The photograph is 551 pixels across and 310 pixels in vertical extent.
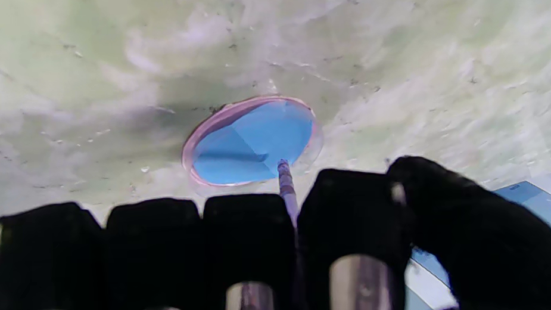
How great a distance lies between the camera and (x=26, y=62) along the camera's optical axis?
110 millimetres

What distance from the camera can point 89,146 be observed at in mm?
154

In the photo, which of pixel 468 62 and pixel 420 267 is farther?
pixel 420 267

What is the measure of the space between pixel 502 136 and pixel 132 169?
368 millimetres

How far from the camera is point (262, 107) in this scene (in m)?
0.179

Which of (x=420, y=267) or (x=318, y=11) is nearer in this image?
(x=318, y=11)

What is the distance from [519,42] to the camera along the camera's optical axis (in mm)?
228

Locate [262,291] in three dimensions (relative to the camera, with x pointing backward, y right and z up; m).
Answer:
(-0.074, -0.003, -0.031)

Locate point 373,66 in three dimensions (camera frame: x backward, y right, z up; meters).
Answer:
(-0.190, 0.054, 0.050)

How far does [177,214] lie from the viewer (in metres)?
0.084

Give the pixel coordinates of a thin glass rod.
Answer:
[286,177]

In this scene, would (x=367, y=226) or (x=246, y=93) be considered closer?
(x=367, y=226)

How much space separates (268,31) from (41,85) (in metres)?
0.096

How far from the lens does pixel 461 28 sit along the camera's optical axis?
0.632ft

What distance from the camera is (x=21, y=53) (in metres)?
0.107

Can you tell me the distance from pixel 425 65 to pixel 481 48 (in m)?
0.040

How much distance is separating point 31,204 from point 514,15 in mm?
300

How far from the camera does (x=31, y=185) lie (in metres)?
0.160
